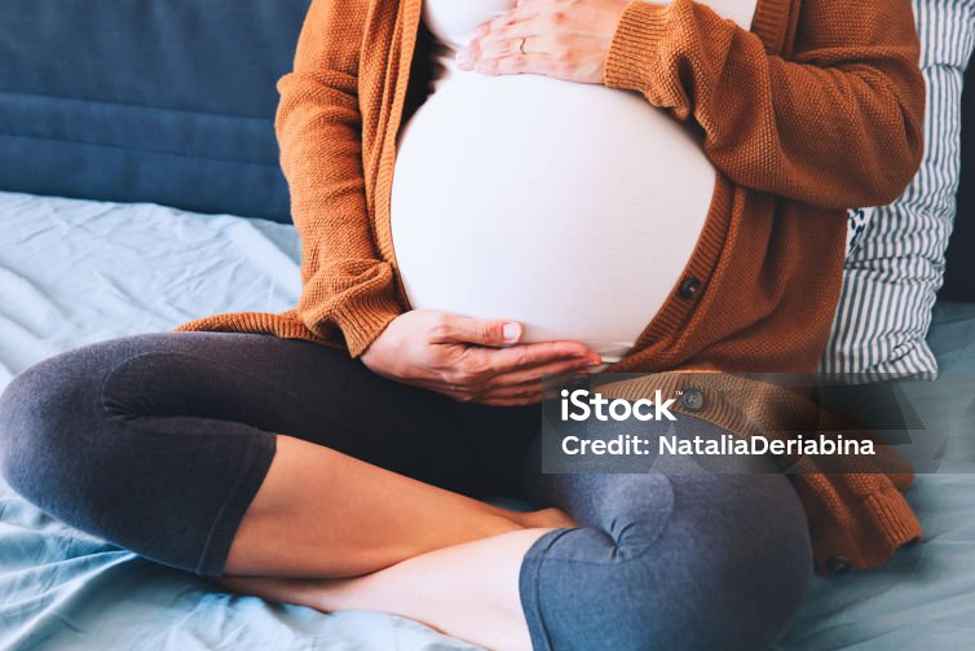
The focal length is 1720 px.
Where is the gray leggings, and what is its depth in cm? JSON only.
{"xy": [578, 584], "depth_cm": 123.4}
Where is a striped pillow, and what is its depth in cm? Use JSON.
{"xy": [918, 214], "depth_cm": 166.4}
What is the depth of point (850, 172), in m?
1.41
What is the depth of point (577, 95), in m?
1.39
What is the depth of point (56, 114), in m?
2.03
